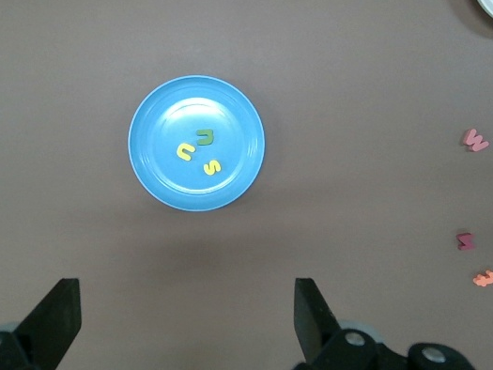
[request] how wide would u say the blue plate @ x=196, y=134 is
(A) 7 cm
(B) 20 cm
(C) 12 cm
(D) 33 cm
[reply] (B)
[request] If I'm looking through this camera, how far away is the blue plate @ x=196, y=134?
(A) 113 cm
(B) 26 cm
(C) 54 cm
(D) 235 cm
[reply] (C)
